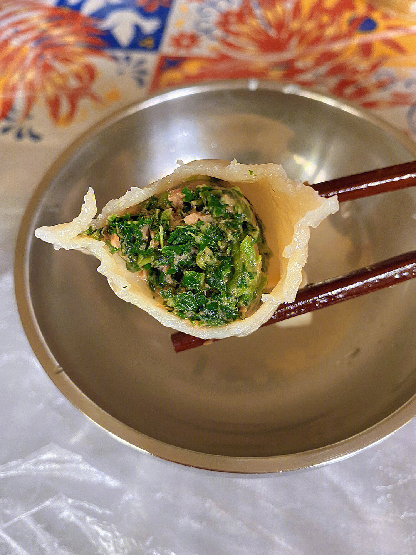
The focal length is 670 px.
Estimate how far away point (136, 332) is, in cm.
19.2
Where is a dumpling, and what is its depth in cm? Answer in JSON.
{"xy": [203, 244], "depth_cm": 15.3}
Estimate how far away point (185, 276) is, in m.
0.157
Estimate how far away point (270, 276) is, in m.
0.175
